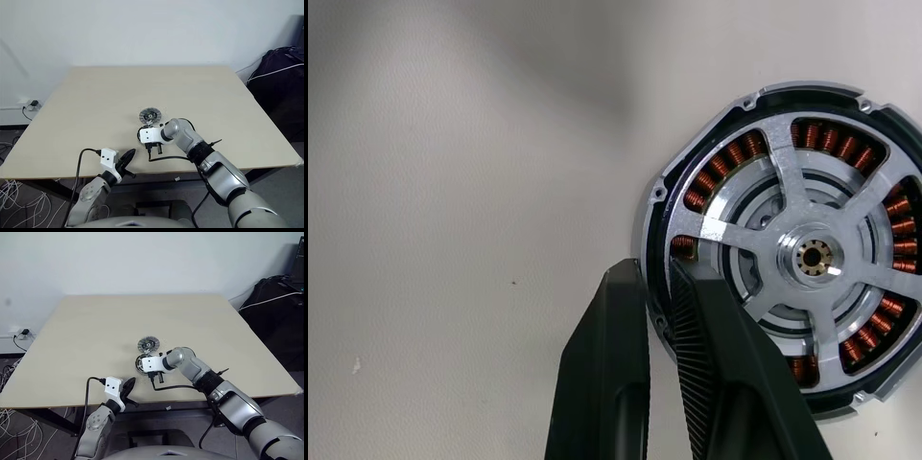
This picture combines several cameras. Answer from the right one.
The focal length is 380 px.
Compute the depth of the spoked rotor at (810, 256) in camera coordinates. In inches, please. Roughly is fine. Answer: 4 in
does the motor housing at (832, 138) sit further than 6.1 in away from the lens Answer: no
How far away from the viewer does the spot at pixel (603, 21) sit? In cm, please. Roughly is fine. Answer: 13 cm
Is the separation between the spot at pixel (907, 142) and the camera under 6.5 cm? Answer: no
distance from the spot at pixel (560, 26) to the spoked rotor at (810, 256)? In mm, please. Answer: 108 mm
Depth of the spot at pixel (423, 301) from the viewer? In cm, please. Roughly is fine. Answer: 12 cm
